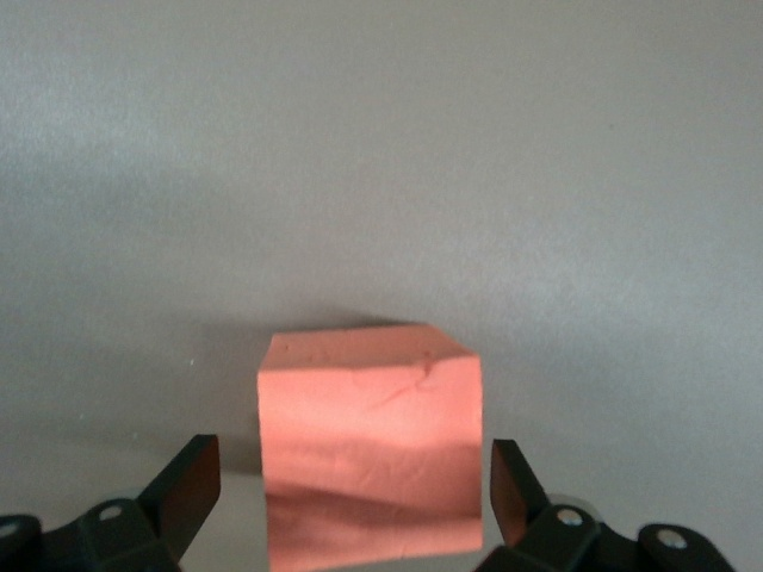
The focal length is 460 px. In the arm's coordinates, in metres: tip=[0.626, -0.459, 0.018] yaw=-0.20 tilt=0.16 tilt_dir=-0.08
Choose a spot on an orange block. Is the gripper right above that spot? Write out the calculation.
Orange block: pixel (372, 447)
Where the gripper would land: (356, 465)
Gap right in the image ≈ 0.002 m
Gap up in the image ≈ 0.022 m
Image right, in the arm's axes = (cos(yaw), sin(yaw)) = (cos(-0.20), sin(-0.20)) = (0.980, -0.199)
Image up, in the arm's axes = (-sin(yaw), cos(yaw)) = (0.199, 0.980)
Move = gap right · image right + gap up · image up = 0.002 · (0.980, -0.199) + 0.022 · (0.199, 0.980) = (0.006, 0.021) m
Target = tip + move = (0.626, -0.459) + (0.006, 0.021) = (0.632, -0.438) m
Distance to move = √(0.006² + 0.021²) = 0.022 m
Lined up (within 0.02 m)? 0.022 ≥ 0.02, so no
